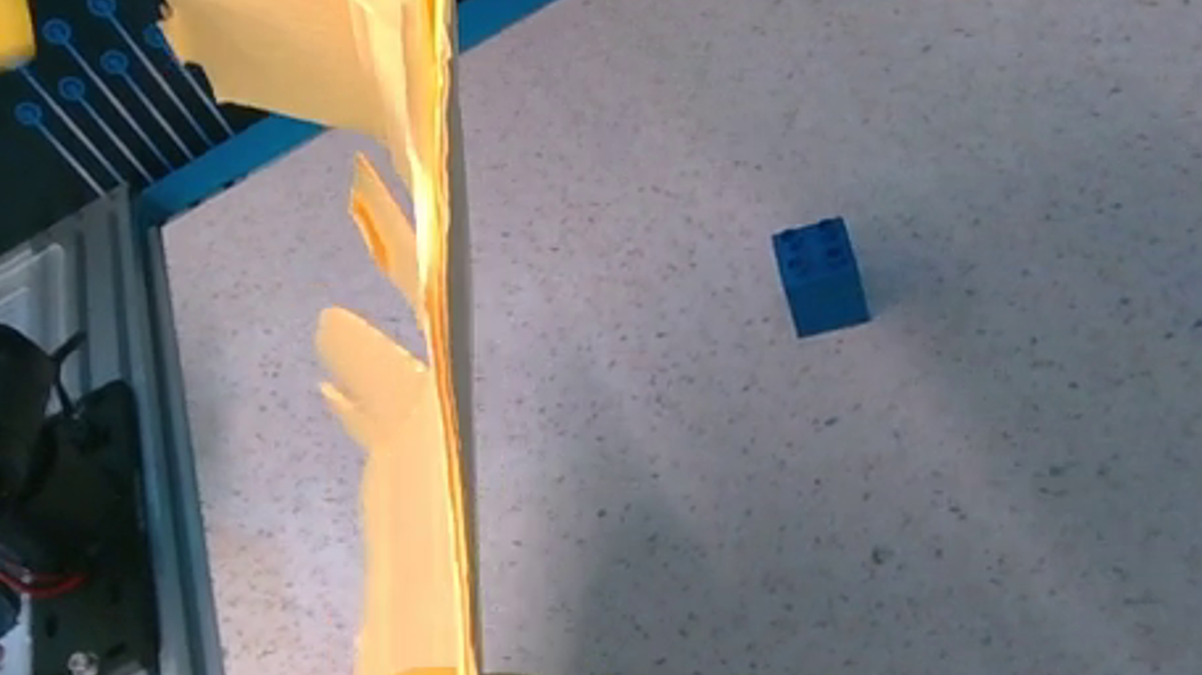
How long would the small blue block @ x=813, y=257 be if I held it up to a ruler in inches? No need to be exact.
2 inches
What's the camera depth reading for the small blue block @ x=813, y=257 in inches? No need to be exact.
17 inches
Would a ruler show the small blue block @ x=813, y=257 as wider than 0.58 inches? Return a boolean.
True
